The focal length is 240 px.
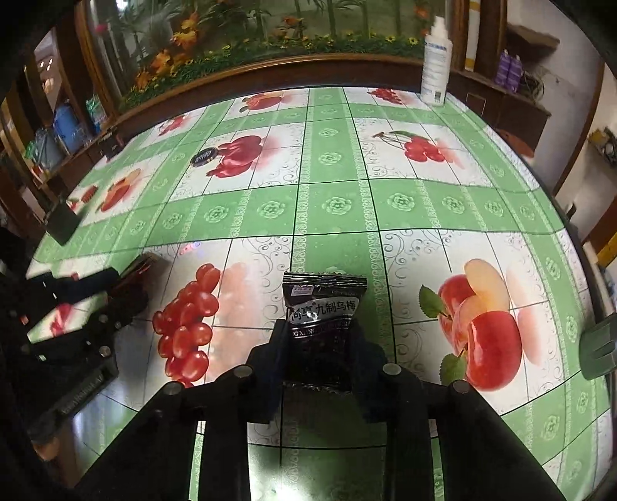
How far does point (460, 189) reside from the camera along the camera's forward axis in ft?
0.60

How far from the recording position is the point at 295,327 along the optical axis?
4.46 inches

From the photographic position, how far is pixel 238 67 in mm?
728

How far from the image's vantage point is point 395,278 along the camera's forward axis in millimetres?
142

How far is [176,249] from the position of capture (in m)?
0.17

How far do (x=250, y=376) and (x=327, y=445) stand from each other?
0.06 meters

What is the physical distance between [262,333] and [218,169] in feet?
0.61

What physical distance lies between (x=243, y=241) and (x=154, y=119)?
49.44 inches

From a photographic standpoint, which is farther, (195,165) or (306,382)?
(195,165)

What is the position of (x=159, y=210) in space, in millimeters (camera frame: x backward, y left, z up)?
(-203, 162, 57)

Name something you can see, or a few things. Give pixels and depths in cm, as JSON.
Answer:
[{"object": "black packet", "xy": [322, 308], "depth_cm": 11.4}]

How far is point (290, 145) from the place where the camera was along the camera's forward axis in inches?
9.28

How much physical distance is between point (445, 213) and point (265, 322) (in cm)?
15.7

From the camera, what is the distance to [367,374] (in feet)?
0.25

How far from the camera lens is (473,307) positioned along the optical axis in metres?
0.12

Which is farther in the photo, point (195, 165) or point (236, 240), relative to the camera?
point (195, 165)

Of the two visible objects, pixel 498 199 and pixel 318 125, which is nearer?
pixel 498 199

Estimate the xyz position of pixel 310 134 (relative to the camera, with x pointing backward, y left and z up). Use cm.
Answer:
(-24.7, 0.6, 15.3)
